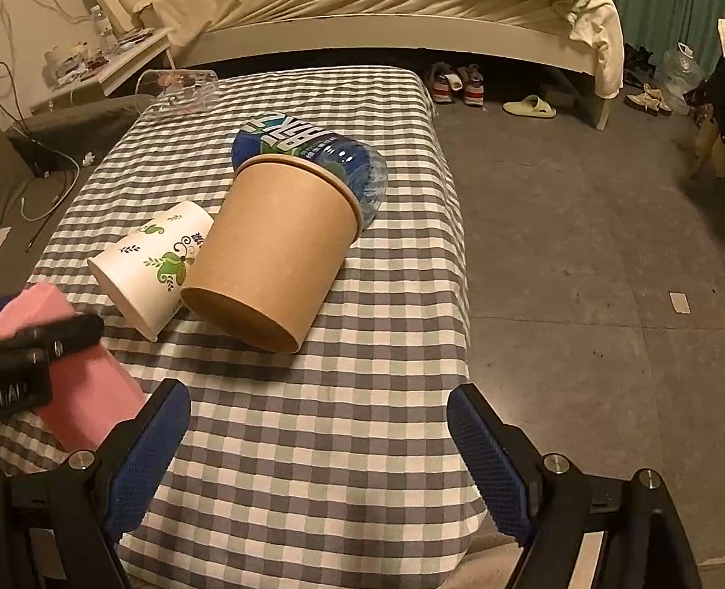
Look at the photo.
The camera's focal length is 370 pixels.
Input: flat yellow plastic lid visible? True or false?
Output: false
Input: Would the brown paper cup be farther from the viewpoint than the spot at pixel x=368, y=319? True or false?
Output: false
Input: Which is further into the scene, the spot at pixel x=446, y=95 or the spot at pixel x=575, y=296?
Output: spot at pixel x=446, y=95
